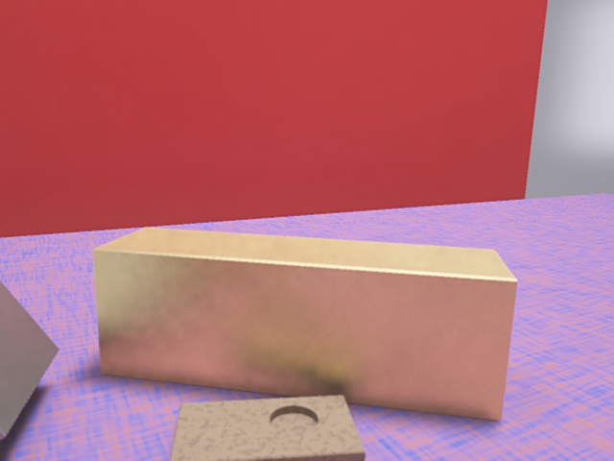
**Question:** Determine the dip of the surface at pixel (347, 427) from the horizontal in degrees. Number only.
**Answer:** 0

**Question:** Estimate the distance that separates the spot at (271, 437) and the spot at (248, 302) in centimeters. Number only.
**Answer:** 6

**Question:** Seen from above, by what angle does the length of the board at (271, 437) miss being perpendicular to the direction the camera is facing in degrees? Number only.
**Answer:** 8

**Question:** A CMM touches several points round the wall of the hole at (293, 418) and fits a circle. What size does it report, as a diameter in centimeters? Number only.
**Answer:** 2

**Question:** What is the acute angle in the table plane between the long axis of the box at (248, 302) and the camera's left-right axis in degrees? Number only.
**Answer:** 10

